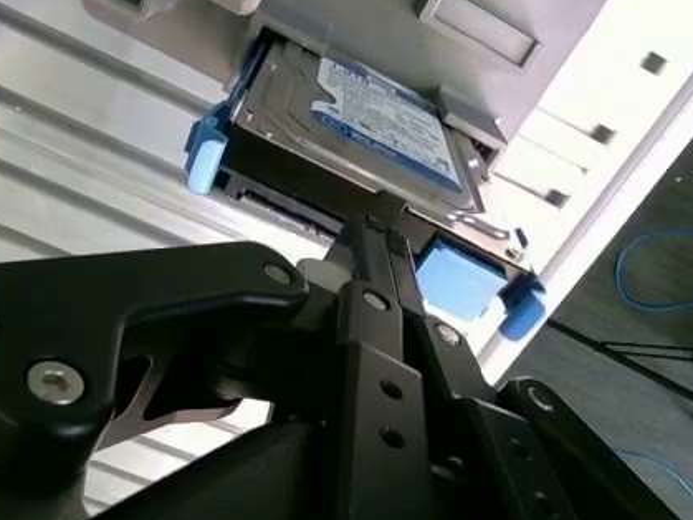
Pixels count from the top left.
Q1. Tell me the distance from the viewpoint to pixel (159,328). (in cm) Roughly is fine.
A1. ~9 cm

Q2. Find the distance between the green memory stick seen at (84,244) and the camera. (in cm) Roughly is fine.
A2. No green memory stick in view, so I can't say.

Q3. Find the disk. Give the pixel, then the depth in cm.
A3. (366,130), 23 cm

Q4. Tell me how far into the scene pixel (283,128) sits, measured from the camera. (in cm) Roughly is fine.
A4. ~20 cm

